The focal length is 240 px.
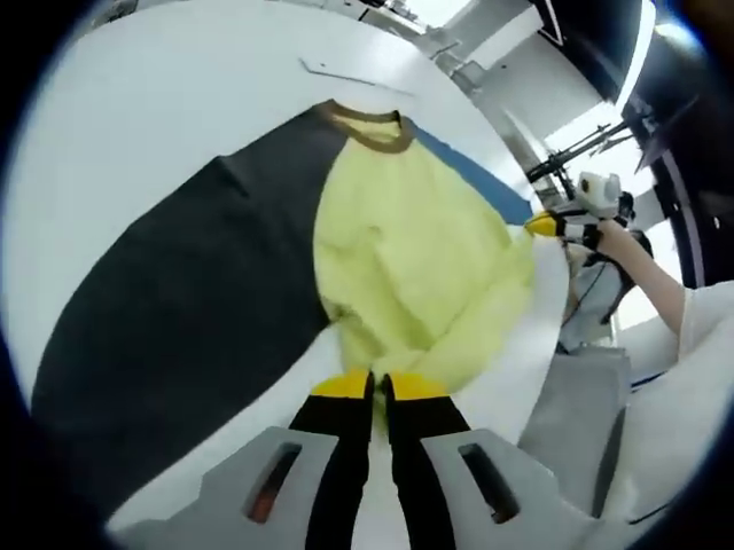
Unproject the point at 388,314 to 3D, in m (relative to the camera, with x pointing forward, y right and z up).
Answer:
(0.169, 0.008, -0.032)

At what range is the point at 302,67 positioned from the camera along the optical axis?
242 millimetres

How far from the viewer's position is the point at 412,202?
238 millimetres

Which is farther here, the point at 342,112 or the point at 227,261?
the point at 342,112

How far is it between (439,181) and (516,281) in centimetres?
16.1

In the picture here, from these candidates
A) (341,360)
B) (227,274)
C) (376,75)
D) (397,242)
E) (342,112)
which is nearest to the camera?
(227,274)

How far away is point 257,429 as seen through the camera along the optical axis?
102mm

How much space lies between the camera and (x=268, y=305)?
0.430ft

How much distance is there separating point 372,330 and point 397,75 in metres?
0.534

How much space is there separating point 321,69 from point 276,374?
0.379m

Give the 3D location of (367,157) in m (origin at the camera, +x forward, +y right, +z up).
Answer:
(0.226, -0.009, 0.112)

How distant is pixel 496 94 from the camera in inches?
133.28

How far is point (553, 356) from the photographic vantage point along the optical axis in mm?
357

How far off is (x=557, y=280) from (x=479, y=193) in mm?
371

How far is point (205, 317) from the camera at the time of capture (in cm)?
10.8

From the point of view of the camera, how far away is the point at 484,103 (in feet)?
11.965

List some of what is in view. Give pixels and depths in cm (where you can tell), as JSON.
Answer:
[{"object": "white desk", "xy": [138, 126]}, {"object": "garment", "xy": [400, 252], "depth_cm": 19.7}]

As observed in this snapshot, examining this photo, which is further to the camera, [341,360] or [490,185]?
[490,185]
